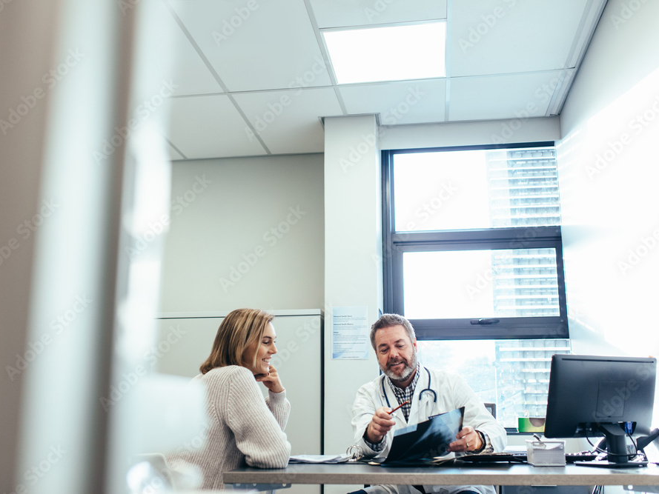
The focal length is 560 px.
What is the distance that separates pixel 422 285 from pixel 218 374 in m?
2.18

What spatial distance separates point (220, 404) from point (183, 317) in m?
1.89

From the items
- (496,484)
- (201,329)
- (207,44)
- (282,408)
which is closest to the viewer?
(496,484)

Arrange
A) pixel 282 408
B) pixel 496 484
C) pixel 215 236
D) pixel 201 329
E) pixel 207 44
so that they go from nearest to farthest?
1. pixel 496 484
2. pixel 282 408
3. pixel 207 44
4. pixel 201 329
5. pixel 215 236

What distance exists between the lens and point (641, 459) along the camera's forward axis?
2.00 m

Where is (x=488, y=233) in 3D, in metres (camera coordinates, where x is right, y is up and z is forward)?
(1.05, 0.09, 3.68)

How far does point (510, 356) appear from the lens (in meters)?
3.53

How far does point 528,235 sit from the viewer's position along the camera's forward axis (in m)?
3.64

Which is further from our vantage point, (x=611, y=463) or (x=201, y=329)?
(x=201, y=329)

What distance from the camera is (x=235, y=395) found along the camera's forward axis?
1693 millimetres

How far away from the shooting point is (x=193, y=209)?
13.6ft

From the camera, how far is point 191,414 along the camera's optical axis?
63 cm

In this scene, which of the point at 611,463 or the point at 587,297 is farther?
the point at 587,297

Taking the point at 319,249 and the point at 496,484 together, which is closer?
the point at 496,484

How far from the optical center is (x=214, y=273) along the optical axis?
401cm

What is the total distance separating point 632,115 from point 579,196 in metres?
0.83

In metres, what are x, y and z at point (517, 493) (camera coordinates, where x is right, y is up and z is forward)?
(0.93, -1.23, 2.78)

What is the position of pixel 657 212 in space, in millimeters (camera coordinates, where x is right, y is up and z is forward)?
(1259, 134, 2144)

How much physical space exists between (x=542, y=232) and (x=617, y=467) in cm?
217

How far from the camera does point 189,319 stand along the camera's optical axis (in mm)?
3480

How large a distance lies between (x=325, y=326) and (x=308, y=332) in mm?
131

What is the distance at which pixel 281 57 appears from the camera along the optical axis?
297cm

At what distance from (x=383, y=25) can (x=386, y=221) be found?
1.38 metres
